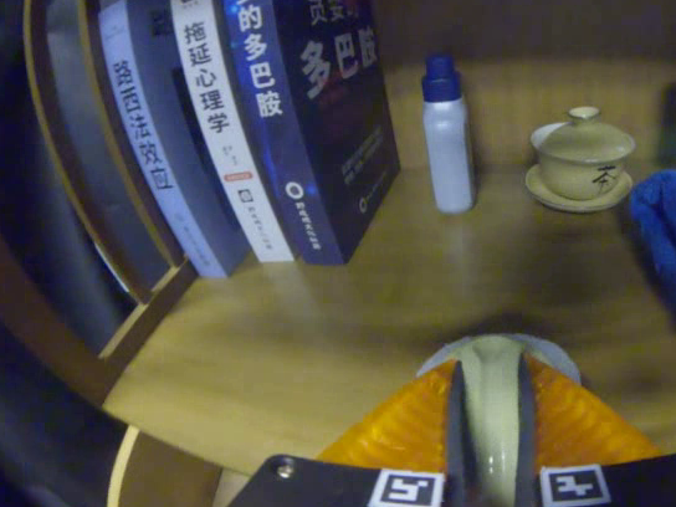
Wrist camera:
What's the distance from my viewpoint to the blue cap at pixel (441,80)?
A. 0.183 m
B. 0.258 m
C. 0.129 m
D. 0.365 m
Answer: B. 0.258 m
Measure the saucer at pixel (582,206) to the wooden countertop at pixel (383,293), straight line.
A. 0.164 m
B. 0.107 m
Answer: A. 0.164 m
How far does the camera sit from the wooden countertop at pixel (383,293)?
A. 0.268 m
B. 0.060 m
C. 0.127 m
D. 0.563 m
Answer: A. 0.268 m
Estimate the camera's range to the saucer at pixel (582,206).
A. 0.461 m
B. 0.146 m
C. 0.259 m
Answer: C. 0.259 m
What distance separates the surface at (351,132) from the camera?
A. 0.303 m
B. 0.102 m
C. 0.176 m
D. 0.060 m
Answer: A. 0.303 m
